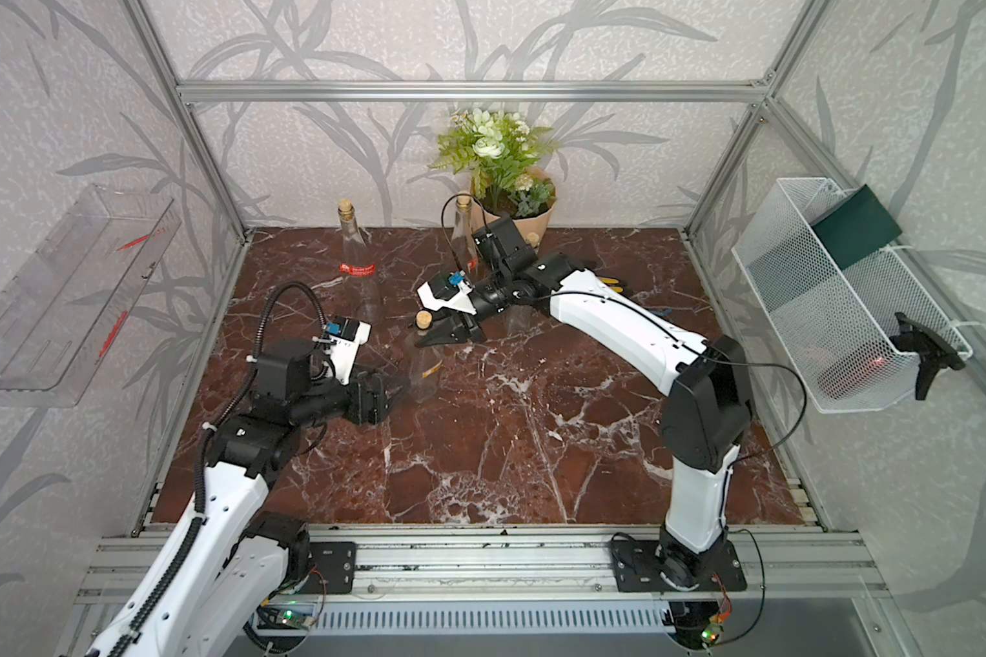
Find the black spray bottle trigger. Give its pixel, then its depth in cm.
(936, 352), 55.2 cm
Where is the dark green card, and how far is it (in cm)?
(852, 230), 74.2 cm
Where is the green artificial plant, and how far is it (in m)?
(502, 153), 0.960 m
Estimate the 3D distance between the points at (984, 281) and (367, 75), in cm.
100.2
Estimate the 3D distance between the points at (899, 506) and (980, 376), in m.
0.27
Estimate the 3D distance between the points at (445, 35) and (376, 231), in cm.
50.9
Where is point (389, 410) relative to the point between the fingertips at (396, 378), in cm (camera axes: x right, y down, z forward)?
-0.2, 2.9, -7.4
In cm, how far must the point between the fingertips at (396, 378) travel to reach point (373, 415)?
9.8
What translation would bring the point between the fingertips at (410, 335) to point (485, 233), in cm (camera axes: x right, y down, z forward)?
11.1, -15.3, -5.2
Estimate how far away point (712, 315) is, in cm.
107.4
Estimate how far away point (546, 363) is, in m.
0.99
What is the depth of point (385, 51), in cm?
92.2
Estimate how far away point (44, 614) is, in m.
0.68
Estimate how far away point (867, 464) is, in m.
0.77
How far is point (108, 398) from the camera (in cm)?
81.3
